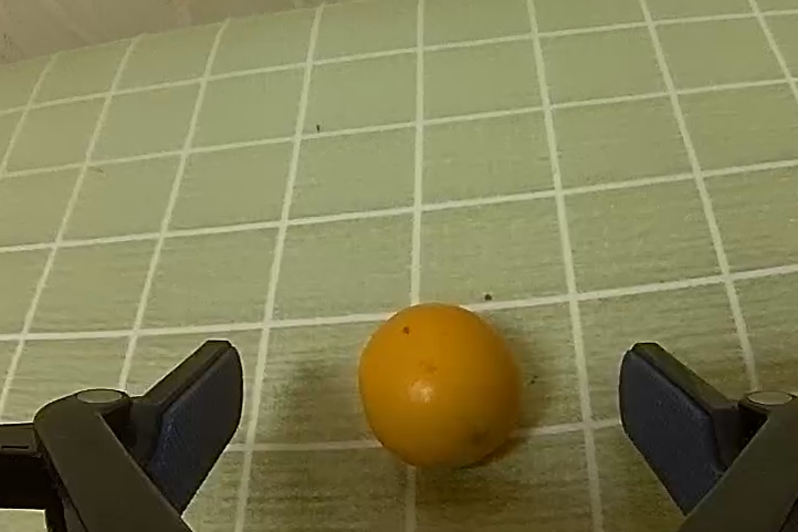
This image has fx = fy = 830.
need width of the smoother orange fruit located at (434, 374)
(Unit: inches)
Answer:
approximately 1.2 in
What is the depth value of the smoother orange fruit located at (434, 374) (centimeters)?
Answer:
approximately 14.9 cm
